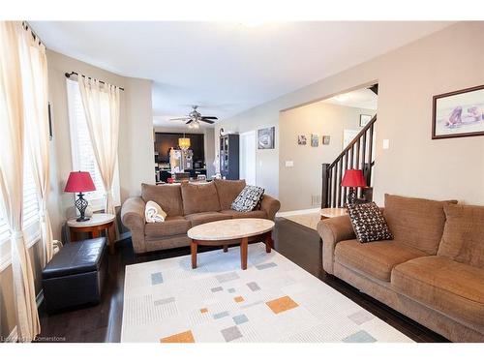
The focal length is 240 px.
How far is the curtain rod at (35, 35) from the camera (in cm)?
219.6
